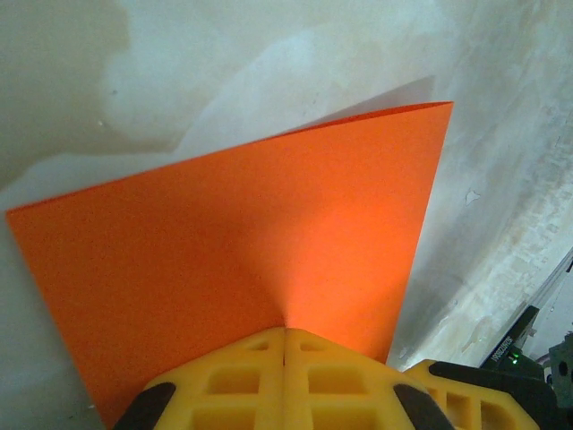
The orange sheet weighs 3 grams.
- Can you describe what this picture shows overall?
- A yellow gripper is holding a folded bright orange sheet over a pale, blotchy surface. The sheet casts a shadow on the surface, and some dark equipment with a small green light is visible at the lower right.
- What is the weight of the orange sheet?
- 3 grams
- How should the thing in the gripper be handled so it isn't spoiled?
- Gently, without creasing it further.
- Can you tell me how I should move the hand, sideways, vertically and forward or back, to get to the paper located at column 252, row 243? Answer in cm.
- Left by 0.7 centimeters / up by 3.5 centimeters / back by 0.6 centimeters
